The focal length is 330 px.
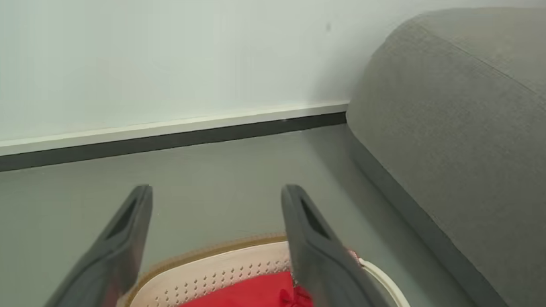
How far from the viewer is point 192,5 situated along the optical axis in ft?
1.78

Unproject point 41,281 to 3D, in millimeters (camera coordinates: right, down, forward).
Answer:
(-346, 192, 419)

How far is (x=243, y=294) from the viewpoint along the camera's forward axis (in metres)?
0.41

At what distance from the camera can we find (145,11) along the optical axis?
0.51 m

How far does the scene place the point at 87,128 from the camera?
0.58m

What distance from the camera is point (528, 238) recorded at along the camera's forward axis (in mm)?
430

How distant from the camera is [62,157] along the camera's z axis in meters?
0.59

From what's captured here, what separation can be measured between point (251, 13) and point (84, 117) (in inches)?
14.20

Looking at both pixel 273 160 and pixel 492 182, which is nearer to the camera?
pixel 492 182

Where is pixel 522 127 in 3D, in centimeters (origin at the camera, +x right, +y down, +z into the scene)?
(30.1, -3.0, 44.4)

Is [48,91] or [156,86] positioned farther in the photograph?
[156,86]

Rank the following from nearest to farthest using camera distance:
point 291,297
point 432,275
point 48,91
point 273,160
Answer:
point 291,297, point 48,91, point 432,275, point 273,160

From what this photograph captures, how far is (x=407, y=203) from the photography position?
1.944ft

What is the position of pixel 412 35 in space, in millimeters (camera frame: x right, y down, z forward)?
(220, -187, 576)

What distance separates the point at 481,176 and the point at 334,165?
320 mm

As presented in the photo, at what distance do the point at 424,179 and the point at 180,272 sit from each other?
1.318 ft

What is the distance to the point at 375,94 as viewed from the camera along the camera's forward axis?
622mm

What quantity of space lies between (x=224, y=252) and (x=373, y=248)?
33.5 cm

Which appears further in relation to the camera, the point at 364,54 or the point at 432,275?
the point at 364,54

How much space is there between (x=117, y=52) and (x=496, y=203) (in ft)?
1.97

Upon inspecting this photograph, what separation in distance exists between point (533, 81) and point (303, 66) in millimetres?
383

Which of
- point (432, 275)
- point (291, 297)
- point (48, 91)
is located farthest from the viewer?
point (432, 275)

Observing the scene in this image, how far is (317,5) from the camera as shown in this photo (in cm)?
65.1
